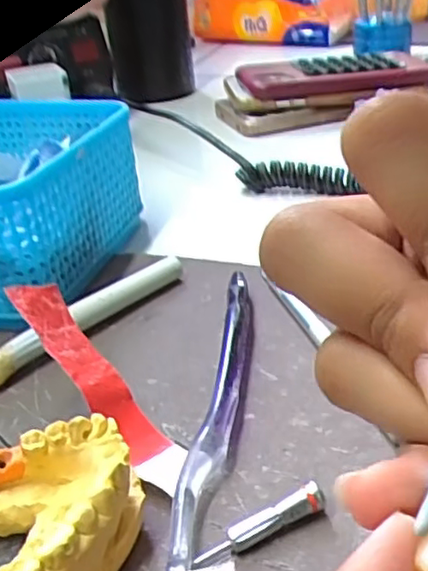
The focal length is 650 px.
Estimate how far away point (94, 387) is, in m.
0.214
